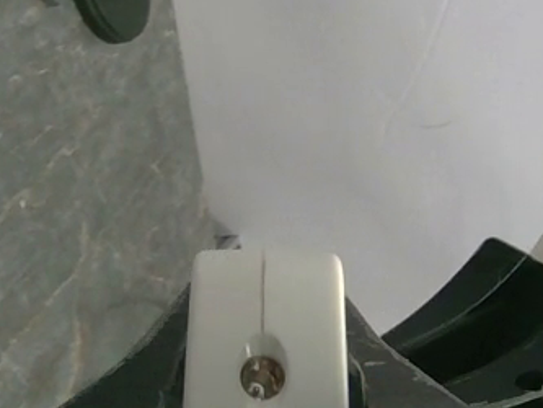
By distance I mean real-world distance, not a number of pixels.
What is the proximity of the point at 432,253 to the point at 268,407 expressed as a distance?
2.340ft

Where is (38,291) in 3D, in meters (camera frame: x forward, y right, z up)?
(0.448, -0.149, -0.056)

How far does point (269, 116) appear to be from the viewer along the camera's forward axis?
0.768m

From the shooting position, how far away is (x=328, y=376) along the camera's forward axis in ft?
0.288

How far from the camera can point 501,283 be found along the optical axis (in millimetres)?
262

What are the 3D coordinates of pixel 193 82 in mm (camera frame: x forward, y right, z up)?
(764, -85, 131)

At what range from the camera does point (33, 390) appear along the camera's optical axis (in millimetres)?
437

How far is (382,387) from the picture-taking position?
9.0cm

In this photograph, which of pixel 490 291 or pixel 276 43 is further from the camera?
pixel 276 43

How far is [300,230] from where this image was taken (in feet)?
2.638

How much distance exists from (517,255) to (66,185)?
0.327 m

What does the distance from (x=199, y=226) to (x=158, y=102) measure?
14.2 centimetres

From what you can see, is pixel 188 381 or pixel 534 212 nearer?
pixel 188 381

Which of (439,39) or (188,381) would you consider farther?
(439,39)

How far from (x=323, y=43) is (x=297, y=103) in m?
0.070

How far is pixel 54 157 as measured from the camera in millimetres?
477

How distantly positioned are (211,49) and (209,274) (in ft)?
2.259

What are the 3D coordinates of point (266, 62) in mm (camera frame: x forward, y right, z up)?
(750, -5, 150)

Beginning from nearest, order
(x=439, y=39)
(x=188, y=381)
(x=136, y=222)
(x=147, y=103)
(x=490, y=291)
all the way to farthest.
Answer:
(x=188, y=381) < (x=490, y=291) < (x=136, y=222) < (x=147, y=103) < (x=439, y=39)

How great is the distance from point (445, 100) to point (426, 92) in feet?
0.071

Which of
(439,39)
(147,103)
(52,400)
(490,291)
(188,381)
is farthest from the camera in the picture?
(439,39)

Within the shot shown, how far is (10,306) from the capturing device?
42.1cm

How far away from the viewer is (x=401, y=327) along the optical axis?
0.835 feet
